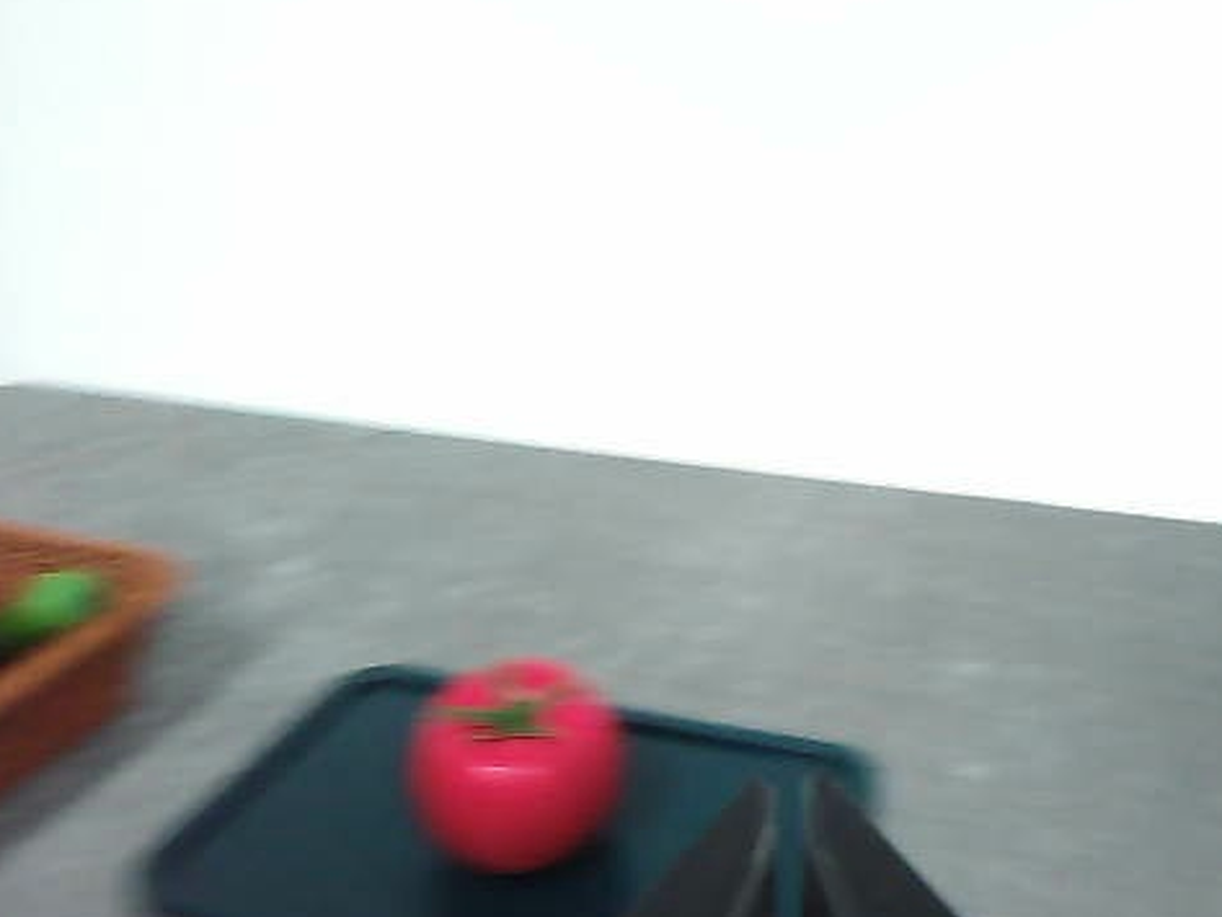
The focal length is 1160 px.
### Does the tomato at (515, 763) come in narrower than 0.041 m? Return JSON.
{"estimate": false}

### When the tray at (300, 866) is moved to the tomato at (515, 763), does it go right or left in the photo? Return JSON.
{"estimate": "right"}

